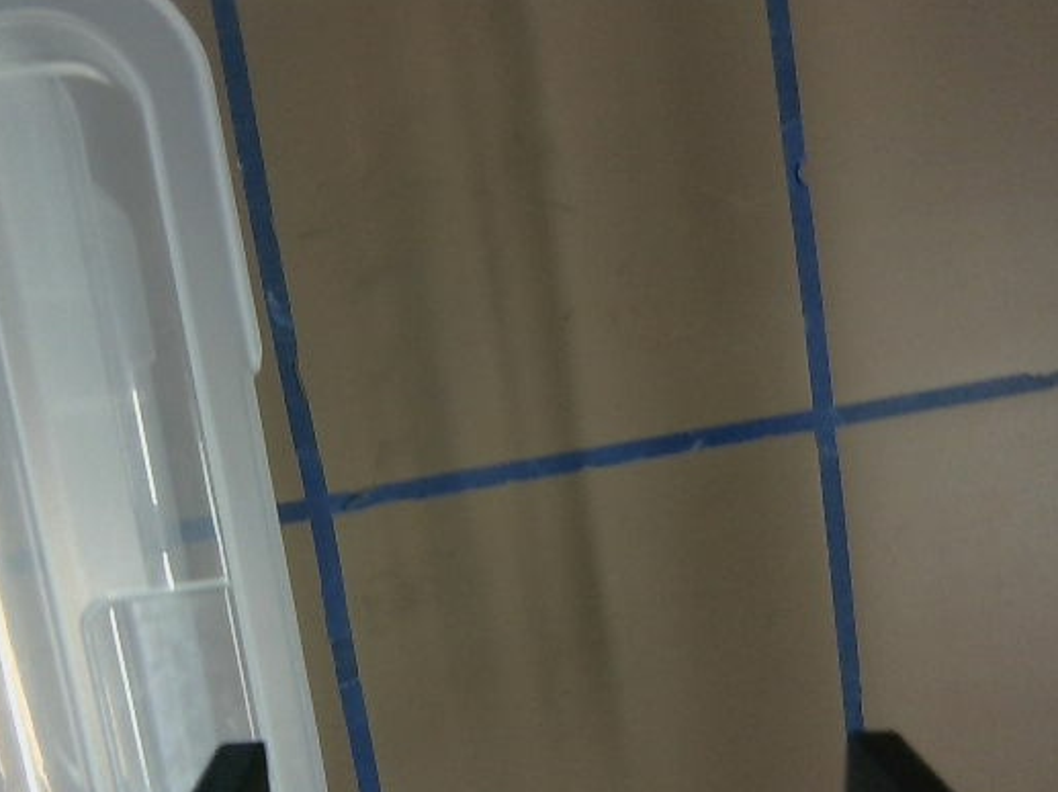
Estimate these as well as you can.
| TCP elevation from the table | 27.2 centimeters |
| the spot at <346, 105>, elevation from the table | 0.0 centimeters |
